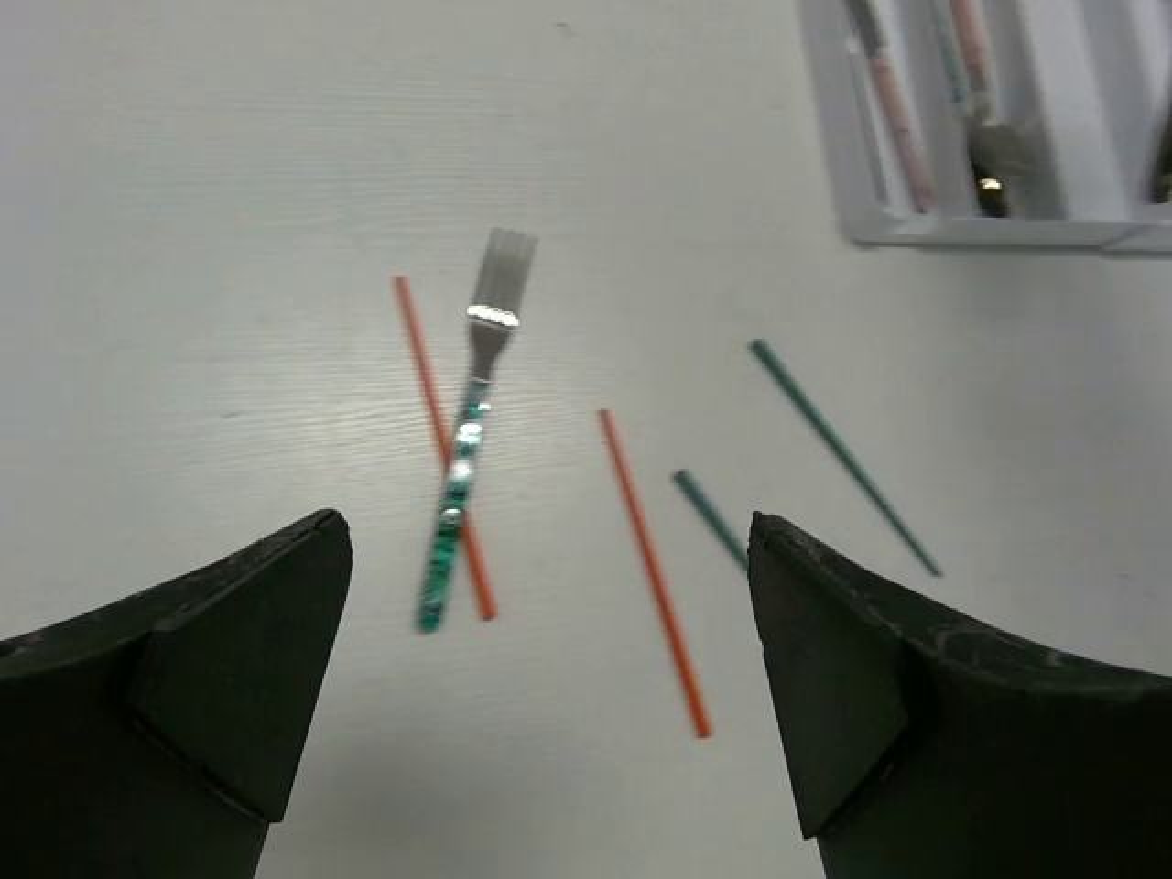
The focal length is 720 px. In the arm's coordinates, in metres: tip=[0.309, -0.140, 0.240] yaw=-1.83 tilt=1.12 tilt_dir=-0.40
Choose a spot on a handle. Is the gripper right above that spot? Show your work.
Handle: at (462, 475)
Spot straight below the gripper: (436, 569)
Offset right in the image ≈ 0.011 m
Offset up in the image ≈ 0.048 m
Image right, in the arm's axes = (cos(yaw), sin(yaw)) = (cos(-1.83), sin(-1.83)) = (-0.256, -0.967)
Image up, in the arm's axes = (-sin(yaw), cos(yaw)) = (0.967, -0.256)
Move = offset right × image right + offset up × image up = 0.011 × (-0.256, -0.967) + 0.048 × (0.967, -0.256) = (0.044, -0.023) m
New position = tip + move = (0.309, -0.140) + (0.044, -0.023) = (0.353, -0.163) m
Length of the move = √(0.044² + (-0.023)²) = 0.050 m
Lined up (within 0.02 m)? 0.050 ≥ 0.02, so no
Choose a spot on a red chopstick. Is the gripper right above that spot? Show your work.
Red chopstick: at (478, 568)
Spot straight below the gripper: (436, 569)
Offset right in the image ≈ 0.022 m
Offset up in the image ≈ 0.002 m
Image right, in the arm's axes = (cos(yaw), sin(yaw)) = (cos(-1.83), sin(-1.83)) = (-0.256, -0.967)
Image up, in the arm's axes = (-sin(yaw), cos(yaw)) = (0.967, -0.256)
Move = offset right × image right + offset up × image up = 0.022 × (-0.256, -0.967) + 0.002 × (0.967, -0.256) = (-0.004, -0.022) m
New position = tip + move = (0.309, -0.140) + (-0.004, -0.022) = (0.305, -0.162) m
Length of the move = √((-0.004)² + (-0.022)²) = 0.022 m
Lined up (within 0.02 m)? 0.022 ≥ 0.02, so no
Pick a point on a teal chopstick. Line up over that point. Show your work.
Teal chopstick: at (762, 352)
Spot straight below the gripper: (436, 569)
Offset right in the image ≈ 0.190 m
Offset up in the image ≈ 0.133 m
Image right, in the arm's axes = (cos(yaw), sin(yaw)) = (cos(-1.83), sin(-1.83)) = (-0.256, -0.967)
Image up, in the arm's axes = (-sin(yaw), cos(yaw)) = (0.967, -0.256)
Move = offset right × image right + offset up × image up = 0.190 × (-0.256, -0.967) + 0.133 × (0.967, -0.256) = (0.080, -0.218) m
New position = tip + move = (0.309, -0.140) + (0.080, -0.218) = (0.389, -0.358) m
Length of the move = √(0.080² + (-0.218)²) = 0.232 m
Lined up before the move (within 0.02 m)? 0.232 ≥ 0.02, so no
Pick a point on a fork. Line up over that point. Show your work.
Fork: at (506, 264)
Spot straight below the gripper: (436, 569)
Offset right in the image ≈ 0.032 m
Offset up in the image ≈ 0.170 m
Image right, in the arm's axes = (cos(yaw), sin(yaw)) = (cos(-1.83), sin(-1.83)) = (-0.256, -0.967)
Image up, in the arm's axes = (-sin(yaw), cos(yaw)) = (0.967, -0.256)
Move = offset right × image right + offset up × image up = 0.032 × (-0.256, -0.967) + 0.170 × (0.967, -0.256) = (0.156, -0.074) m
New position = tip + move = (0.309, -0.140) + (0.156, -0.074) = (0.465, -0.214) m
Length of the move = √(0.156² + (-0.074)²) = 0.173 m
Lined up before the move (within 0.02 m)? 0.173 ≥ 0.02, so no
